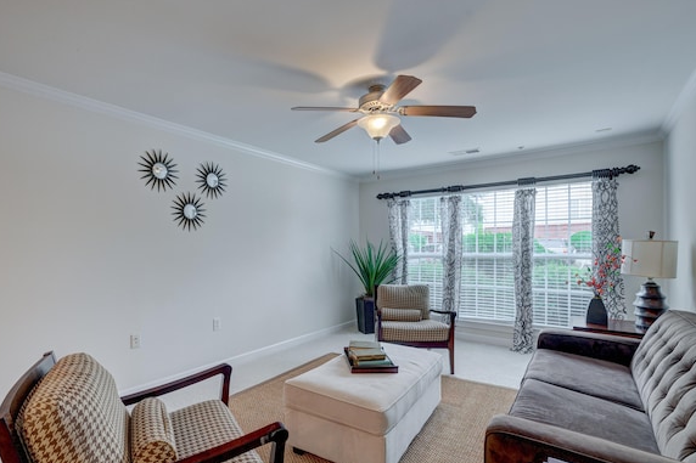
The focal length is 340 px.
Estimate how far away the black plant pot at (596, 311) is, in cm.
297.9
